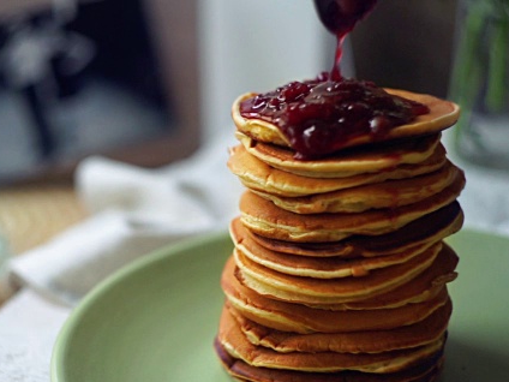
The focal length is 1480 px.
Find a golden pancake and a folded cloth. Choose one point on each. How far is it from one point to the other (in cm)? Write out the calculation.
Golden pancake: at (382, 300), depth: about 65.0 cm
Folded cloth: at (131, 219), depth: about 88.2 cm
Difference in the image plane: about 12.3 cm
Depth difference = 88.2 - 65.0 = 23.2 cm
Straight-line distance = sqrt(difference in the image plane^2 + depth difference^2) = sqrt(12.3^2 + 23.2^2) = 26.3 cm
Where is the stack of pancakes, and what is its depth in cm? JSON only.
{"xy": [342, 266], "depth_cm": 63.9}
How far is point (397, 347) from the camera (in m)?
0.656
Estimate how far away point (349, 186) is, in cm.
62.8
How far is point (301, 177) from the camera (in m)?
0.634
